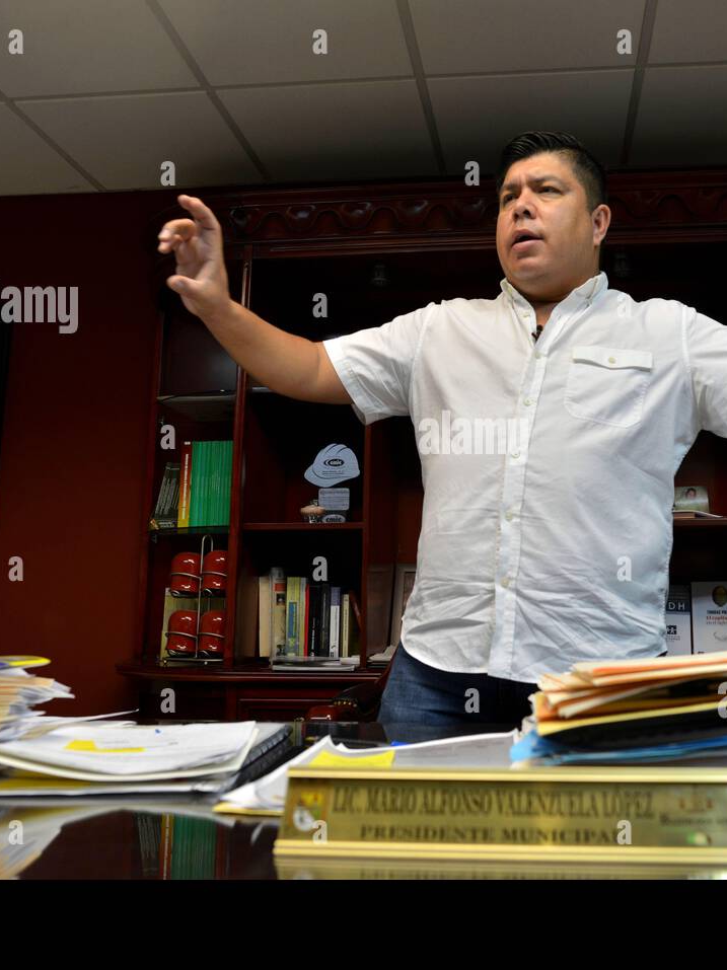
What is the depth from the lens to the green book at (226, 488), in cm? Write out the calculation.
Edges: (228, 440), (224, 525)
Real size across the line of sight ≈ 32.1 cm
Size in the image = sqrt((228 - 224)^2 + (525 - 440)^2) = 85 px
Focal length ≈ 870 px
Depth = focal length * real size / size in the image = 870 * 32.1 / 85 = 328.6 cm
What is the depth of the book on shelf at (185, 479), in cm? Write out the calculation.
Edges: (187, 441), (183, 528)
Real size across the line of sight ≈ 33.0 cm
Size in the image = sqrt((187 - 183)^2 + (528 - 441)^2) = 87 px
Depth = focal length * real size / size in the image = 870 * 33.0 / 87 = 330.0 cm
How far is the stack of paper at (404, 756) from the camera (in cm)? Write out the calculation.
Edges: (222, 796), (514, 734)
Real size across the line of sight ≈ 25.5 cm
Size in the image = sqrt((514 - 222)^2 + (796 - 734)^2) = 299 px
Depth = focal length * real size / size in the image = 870 * 25.5 / 299 = 74.2 cm
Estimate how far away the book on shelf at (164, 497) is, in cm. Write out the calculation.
Edges: (167, 462), (163, 530)
Real size across the line of sight ≈ 26.1 cm
Size in the image = sqrt((167 - 163)^2 + (530 - 462)^2) = 68 px
Depth = focal length * real size / size in the image = 870 * 26.1 / 68 = 333.9 cm
